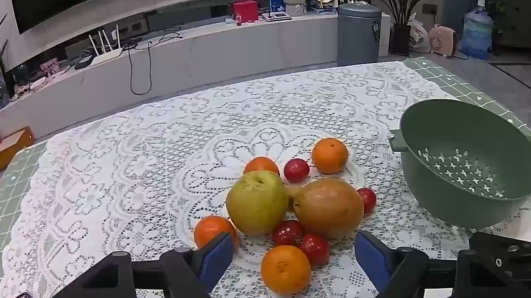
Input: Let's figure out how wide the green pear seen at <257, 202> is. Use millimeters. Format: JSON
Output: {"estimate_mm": 65}
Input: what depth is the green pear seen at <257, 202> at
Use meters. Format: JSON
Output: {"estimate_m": 0.267}
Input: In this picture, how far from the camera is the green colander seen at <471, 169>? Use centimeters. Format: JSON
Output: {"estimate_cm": 37.0}
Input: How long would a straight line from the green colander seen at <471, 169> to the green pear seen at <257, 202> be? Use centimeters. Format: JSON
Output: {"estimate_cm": 31.6}
